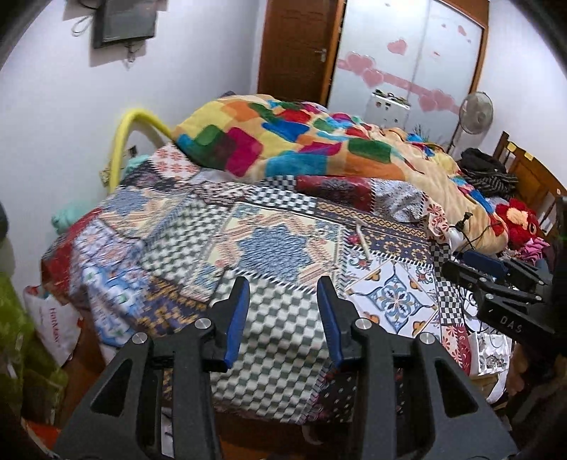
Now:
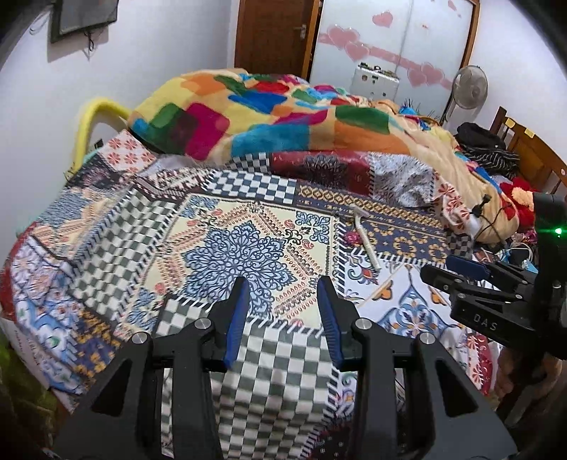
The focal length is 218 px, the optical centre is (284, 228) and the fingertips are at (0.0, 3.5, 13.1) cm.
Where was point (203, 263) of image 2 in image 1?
[252, 248]
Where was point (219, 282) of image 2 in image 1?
[263, 260]
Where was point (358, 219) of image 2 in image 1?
[358, 227]
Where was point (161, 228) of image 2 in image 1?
[218, 223]
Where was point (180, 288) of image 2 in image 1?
[235, 263]
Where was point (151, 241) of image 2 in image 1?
[210, 232]
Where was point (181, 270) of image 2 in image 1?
[235, 252]
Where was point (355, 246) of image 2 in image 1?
[355, 245]
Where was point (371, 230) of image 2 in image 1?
[368, 235]
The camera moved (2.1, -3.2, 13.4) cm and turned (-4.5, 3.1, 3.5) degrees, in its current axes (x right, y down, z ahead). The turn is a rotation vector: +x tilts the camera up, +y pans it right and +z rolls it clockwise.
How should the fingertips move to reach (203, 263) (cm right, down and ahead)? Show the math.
Same point in image 1: (252, 248)
Lens distortion: too large to triangulate
Depth by eye ≈ 25.0 cm
Right of the camera ≈ -9.7 cm
Down from the camera ≈ 4.3 cm
Offset = (right, down, depth) - fingertips = (-9.7, 4.3, 25.0) - (0.0, 3.5, 13.1) = (-9.7, 0.8, 11.9) cm
Would the fingertips close on that exact spot? no
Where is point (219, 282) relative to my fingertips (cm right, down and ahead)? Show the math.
Same point in image 1: (263, 260)
Lens distortion: small
With the camera's turn undone = (263, 260) rotated by (4.5, -3.1, -3.5) degrees = (253, 244)
Shift in y = 244 - 282 = -38 px
Pixels from centre = 244 - 228 = 16 px
Depth = (focal length * move down - pixels from centre * move ahead) / shift = (218 * (-3.2) - 16 * 13.4) / (-38) = (-697.6 - 214.4) / (-38) = -912 / (-38) = 24.0 cm
Right of the camera ≈ -7.5 cm
Down from the camera ≈ 6.4 cm
Offset = (right, down, depth) - fingertips = (-7.5, 6.4, 24.0) - (0.0, 3.5, 13.1) = (-7.5, 2.9, 10.9) cm
Would the fingertips close on that exact spot? no
